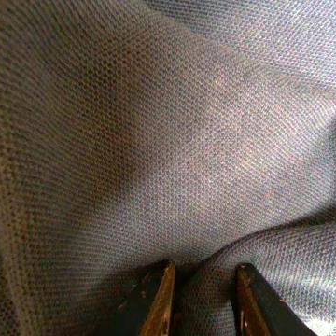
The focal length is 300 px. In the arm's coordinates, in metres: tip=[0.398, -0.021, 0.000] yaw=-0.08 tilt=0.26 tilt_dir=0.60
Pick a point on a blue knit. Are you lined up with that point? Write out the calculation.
Blue knit: pixel (233, 140)
Where the gripper would land: (203, 275)
Gap right in the picture ≈ 0.008 m
Gap up in the picture ≈ 0.044 m
Picture right, in the arm's axes = (cos(yaw), sin(yaw)) = (cos(-0.08), sin(-0.08)) = (0.997, -0.080)
Picture up, in the arm's axes = (-sin(yaw), cos(yaw)) = (0.080, 0.997)
Move = gap right × picture right + gap up × picture up = 0.008 × (0.997, -0.080) + 0.044 × (0.080, 0.997) = (0.011, 0.043) m
Goal = tip + move = (0.398, -0.021) + (0.011, 0.043) = (0.409, 0.022) m
Distance to move = √(0.011² + 0.043²) = 0.044 m
Lined up (within 0.02 m)? 0.044 ≥ 0.02, so no
